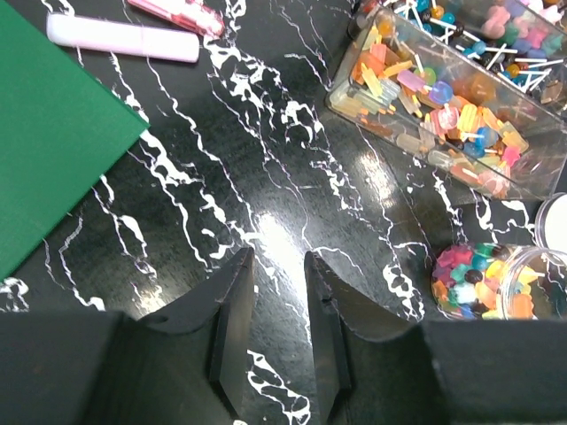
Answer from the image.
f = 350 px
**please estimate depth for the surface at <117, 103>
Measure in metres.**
about 0.291 m

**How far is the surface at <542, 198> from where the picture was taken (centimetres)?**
about 33.0 cm

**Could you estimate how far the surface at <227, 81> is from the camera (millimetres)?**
about 319 mm

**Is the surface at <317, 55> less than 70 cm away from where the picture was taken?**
yes

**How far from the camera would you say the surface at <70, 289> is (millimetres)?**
about 286 mm

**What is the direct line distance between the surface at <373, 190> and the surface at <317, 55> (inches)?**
about 5.8 in

